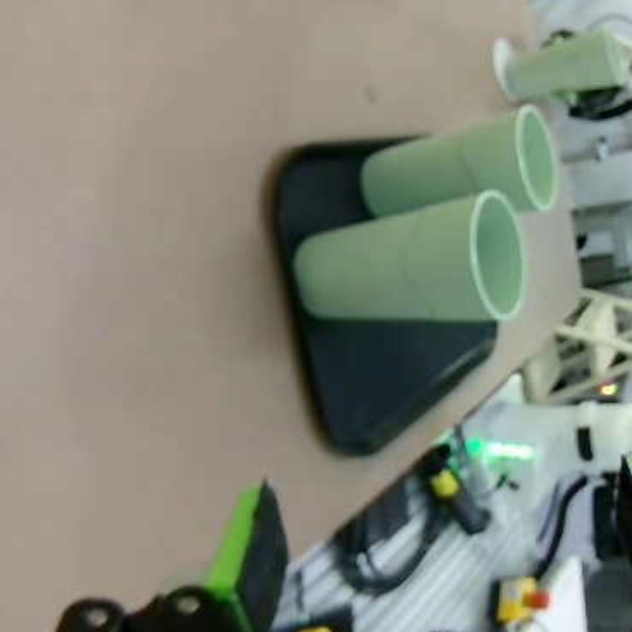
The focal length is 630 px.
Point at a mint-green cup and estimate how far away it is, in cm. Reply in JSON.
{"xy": [441, 262], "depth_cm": 39.2}
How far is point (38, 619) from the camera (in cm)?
26.3
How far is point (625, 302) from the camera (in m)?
2.180
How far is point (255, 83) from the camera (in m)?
0.463
